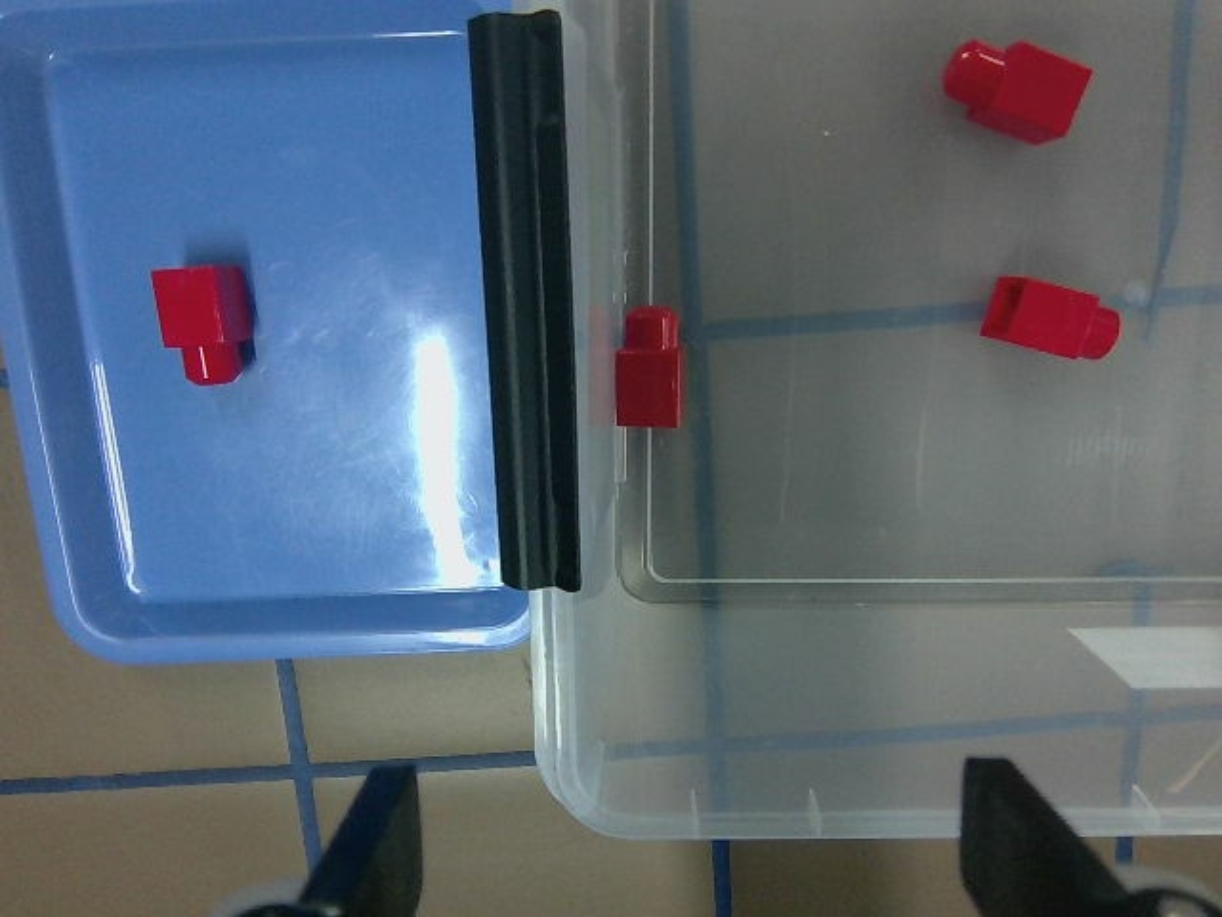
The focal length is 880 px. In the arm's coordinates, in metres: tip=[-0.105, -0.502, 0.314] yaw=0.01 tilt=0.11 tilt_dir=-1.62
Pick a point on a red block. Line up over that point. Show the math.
Red block: pixel (1024, 90)
Spot straight below the gripper: (643, 441)
Gap right in the picture ≈ 0.172 m
Gap up in the picture ≈ 0.166 m
Picture right, in the arm's axes = (cos(yaw), sin(yaw)) = (cos(0.01), sin(0.01)) = (1.000, 0.010)
Picture up, in the arm's axes = (-sin(yaw), cos(yaw)) = (-0.010, 1.000)
Move = gap right × picture right + gap up × picture up = 0.172 × (1.000, 0.010) + 0.166 × (-0.010, 1.000) = (0.170, 0.168) m
Goal = tip + move = (-0.105, -0.502) + (0.170, 0.168) = (0.065, -0.334) m
Distance to move = √(0.170² + 0.168²) = 0.239 m
Lined up to begin with (within 0.02 m)? 0.239 ≥ 0.02, so no
